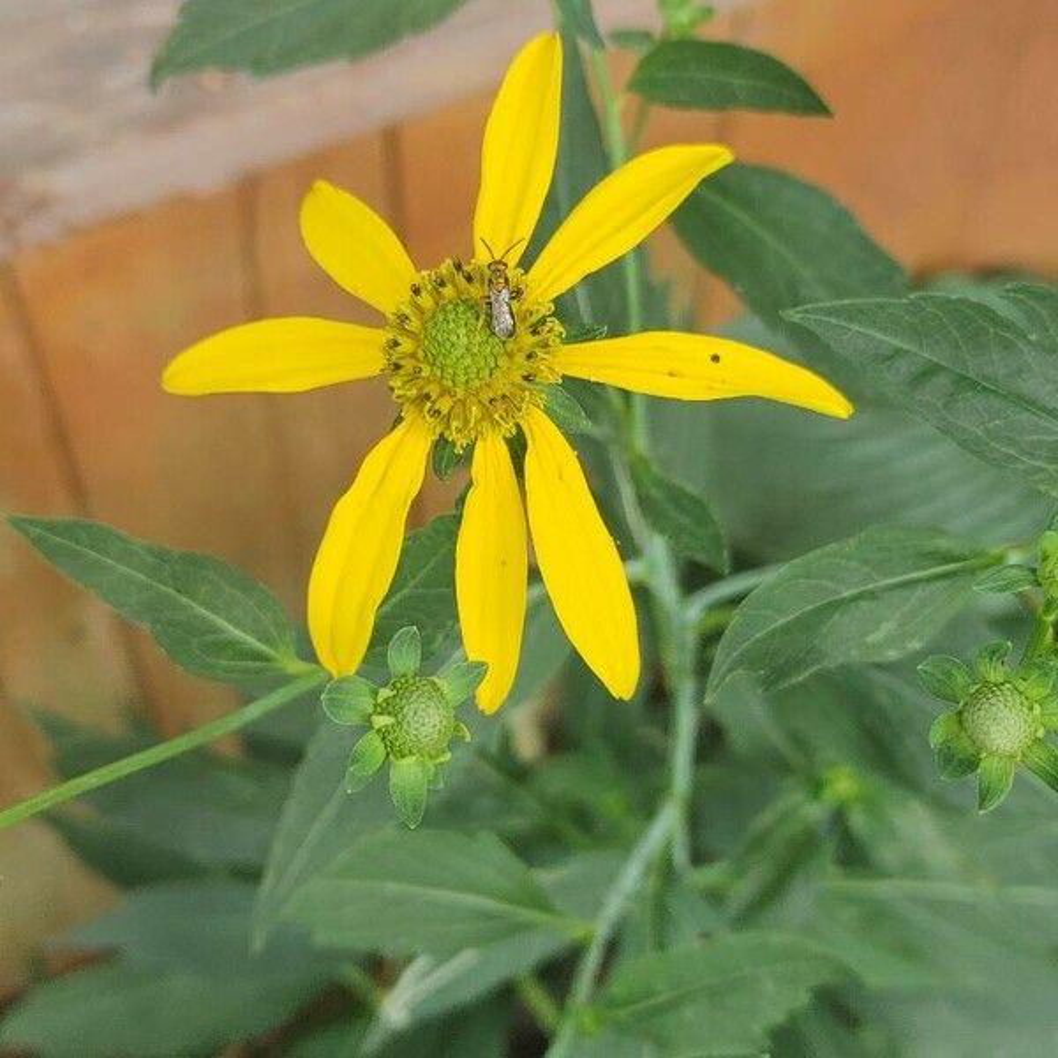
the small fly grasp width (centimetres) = 0.3
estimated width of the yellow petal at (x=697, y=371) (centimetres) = 0.7
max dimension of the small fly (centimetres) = 1.1
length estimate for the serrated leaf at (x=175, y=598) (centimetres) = 3.4
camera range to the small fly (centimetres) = 24.5
